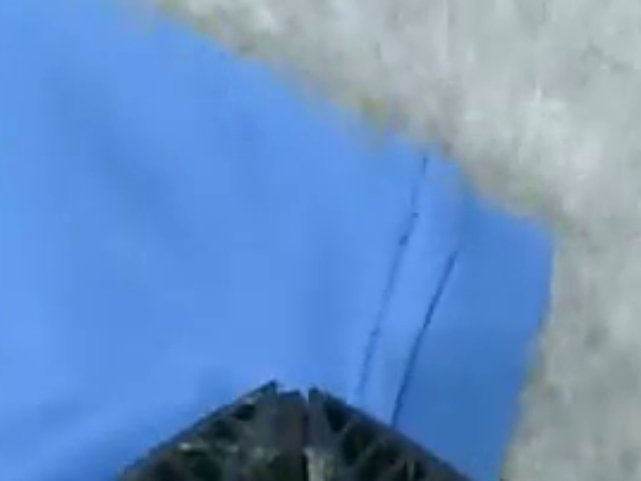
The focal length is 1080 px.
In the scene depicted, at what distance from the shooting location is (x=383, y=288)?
6.02 inches

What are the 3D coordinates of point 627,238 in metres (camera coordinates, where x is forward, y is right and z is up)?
(0.171, 0.049, 0.000)

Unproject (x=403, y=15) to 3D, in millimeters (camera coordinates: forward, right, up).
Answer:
(166, 13, 34)

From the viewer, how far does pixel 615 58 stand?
6.63 inches

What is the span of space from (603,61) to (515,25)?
15 mm

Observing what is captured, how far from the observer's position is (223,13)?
16.4 centimetres

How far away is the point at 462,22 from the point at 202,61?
0.040 m

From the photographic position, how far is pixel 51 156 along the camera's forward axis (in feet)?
0.505

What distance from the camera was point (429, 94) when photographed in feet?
0.547

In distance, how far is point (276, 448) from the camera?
0.122m

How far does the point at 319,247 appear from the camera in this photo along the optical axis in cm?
15.3

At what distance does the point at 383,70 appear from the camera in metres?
0.166

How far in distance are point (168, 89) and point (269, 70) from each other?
0.016 m

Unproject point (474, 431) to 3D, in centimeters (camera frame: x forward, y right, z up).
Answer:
(15.8, 2.3, -2.8)

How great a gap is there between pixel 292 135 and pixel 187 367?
0.118ft

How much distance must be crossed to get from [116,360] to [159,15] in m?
0.051

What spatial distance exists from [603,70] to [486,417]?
0.187 ft

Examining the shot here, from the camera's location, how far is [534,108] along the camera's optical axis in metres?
0.168
